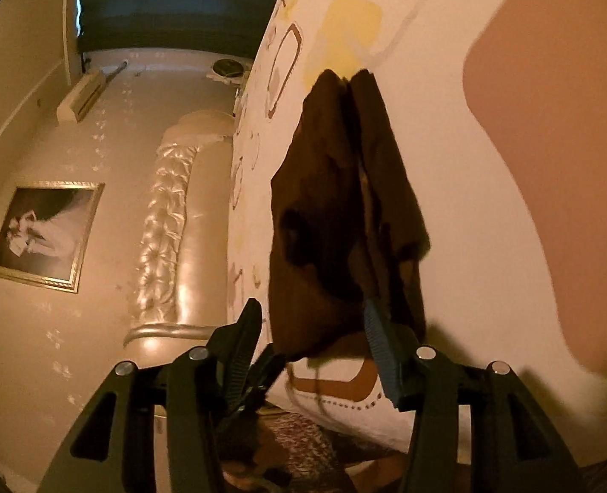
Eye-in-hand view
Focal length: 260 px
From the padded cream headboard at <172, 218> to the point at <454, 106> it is 150.5 cm.
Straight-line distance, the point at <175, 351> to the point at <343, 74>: 121.0 cm.
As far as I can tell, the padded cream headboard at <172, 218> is 136.2 cm from the camera.
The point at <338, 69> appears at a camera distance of 24.4 cm.
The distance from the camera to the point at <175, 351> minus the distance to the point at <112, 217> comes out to -43.4 cm.
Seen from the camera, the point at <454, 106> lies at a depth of 10.9 cm.
